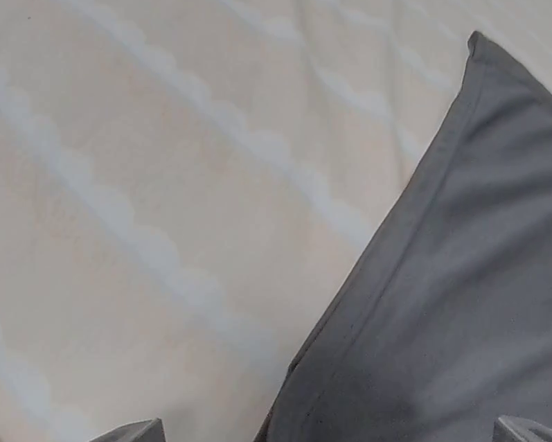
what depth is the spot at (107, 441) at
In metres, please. 0.075 m
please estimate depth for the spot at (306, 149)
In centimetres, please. 19.3 cm
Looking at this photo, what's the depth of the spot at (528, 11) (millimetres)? 371 mm
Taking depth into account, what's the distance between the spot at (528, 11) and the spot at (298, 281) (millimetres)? 491 mm
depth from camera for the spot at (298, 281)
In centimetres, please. 16.3 cm
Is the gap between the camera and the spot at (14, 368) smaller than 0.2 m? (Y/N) Y
